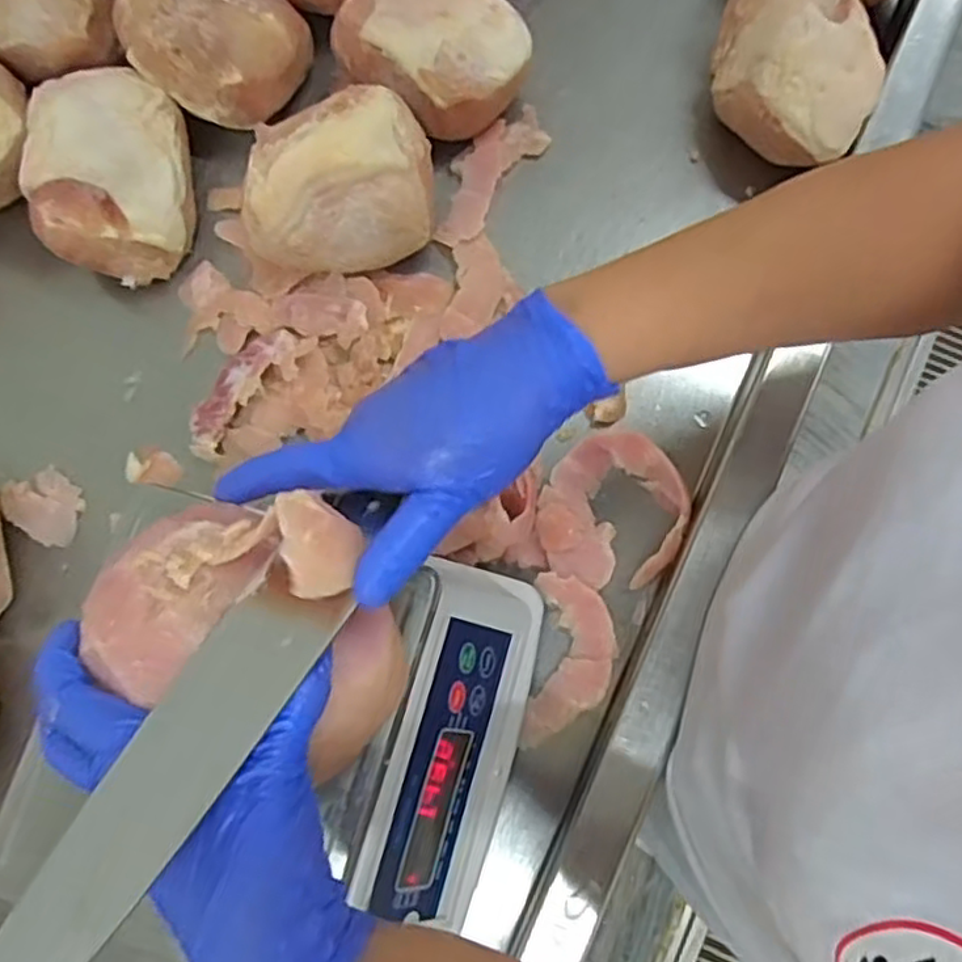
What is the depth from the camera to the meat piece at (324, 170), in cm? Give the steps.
Edges: (241, 184), (433, 183)
Actual size across the view ≈ 13.4 cm
Size in pixels = sqrt((433 - 241)^2 + (184 - 183)^2) = 192 px
Focal length ≈ 790 px
Depth = focal length * actual size / size in pixels = 790 * 13.4 / 192 = 55.1 cm
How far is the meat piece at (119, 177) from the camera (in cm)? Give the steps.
Edges: (126, 67), (126, 287)
Actual size across the view ≈ 16.2 cm
Size in pixels = 287 - 67 = 220 px
Depth = focal length * actual size / size in pixels = 790 * 16.2 / 220 = 58.2 cm
